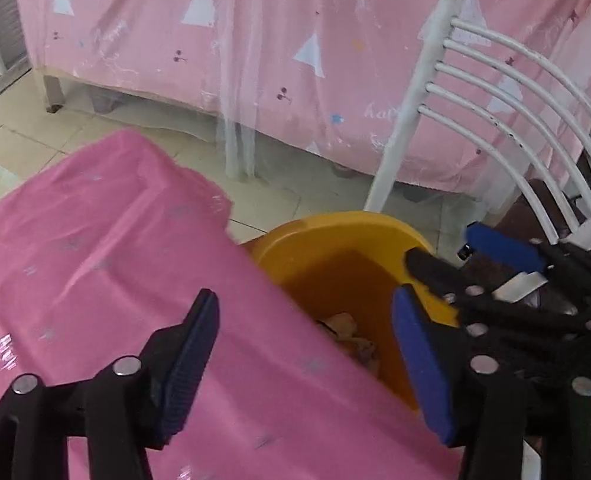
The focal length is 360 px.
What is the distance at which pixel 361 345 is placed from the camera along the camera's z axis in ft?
1.666

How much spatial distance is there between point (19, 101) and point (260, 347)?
1.971 metres

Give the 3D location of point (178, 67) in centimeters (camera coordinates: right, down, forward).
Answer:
(-36.5, -52.2, 98.6)

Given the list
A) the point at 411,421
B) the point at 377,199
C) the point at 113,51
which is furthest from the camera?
the point at 113,51

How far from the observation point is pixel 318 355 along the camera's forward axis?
0.195 meters

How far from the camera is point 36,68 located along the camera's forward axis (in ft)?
3.723

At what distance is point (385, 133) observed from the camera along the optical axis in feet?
3.086

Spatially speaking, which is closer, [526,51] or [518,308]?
[518,308]

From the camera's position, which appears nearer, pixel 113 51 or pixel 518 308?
pixel 518 308

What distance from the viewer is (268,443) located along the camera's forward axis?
16.4 cm

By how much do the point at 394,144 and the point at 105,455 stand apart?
0.551 metres

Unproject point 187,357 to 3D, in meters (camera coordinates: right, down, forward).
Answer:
(-0.028, 0.031, 0.088)

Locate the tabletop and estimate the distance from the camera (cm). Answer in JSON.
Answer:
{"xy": [64, 276], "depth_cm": 19.7}

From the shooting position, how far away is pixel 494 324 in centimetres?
13.5

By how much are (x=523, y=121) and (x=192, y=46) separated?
95.1 cm

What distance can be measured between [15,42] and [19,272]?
2112mm

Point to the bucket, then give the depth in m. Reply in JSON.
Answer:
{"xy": [338, 224], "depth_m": 0.391}

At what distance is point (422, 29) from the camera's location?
0.816 meters

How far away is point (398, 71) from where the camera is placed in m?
0.868
